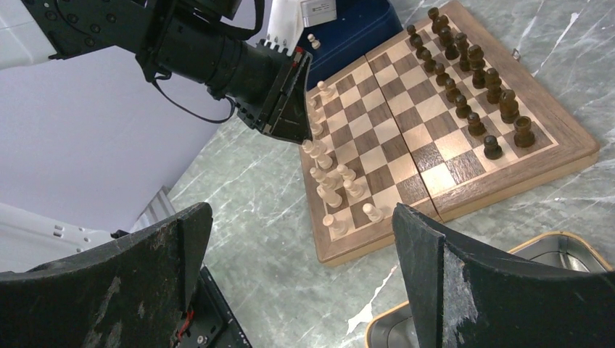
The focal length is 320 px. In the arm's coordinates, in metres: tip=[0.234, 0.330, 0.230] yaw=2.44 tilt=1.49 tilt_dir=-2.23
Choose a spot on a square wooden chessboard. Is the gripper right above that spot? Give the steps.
Square wooden chessboard: at (396, 134)
Spot straight below the gripper: (430, 302)
Offset right in the picture: about 0.007 m, after correcting for the viewing angle (in raw pixels, the point is left of the landing spot)
Offset up in the picture: about 0.187 m
Picture right, in the arm's axes = (cos(yaw), sin(yaw)) = (cos(2.44), sin(2.44)) = (-0.764, 0.645)
Picture up, in the arm's axes = (-sin(yaw), cos(yaw)) = (-0.645, -0.764)
Move = offset right * picture right + offset up * picture up = 0.007 * (-0.764, 0.645) + 0.187 * (-0.645, -0.764) = (-0.126, -0.138) m
Goal = tip + move = (0.234, 0.330) + (-0.126, -0.138) = (0.108, 0.192) m
Distance to move = sqrt((-0.126)^2 + (-0.138)^2) = 0.187 m
Lined up (within 0.02 m)? 0.187 >= 0.02, so no
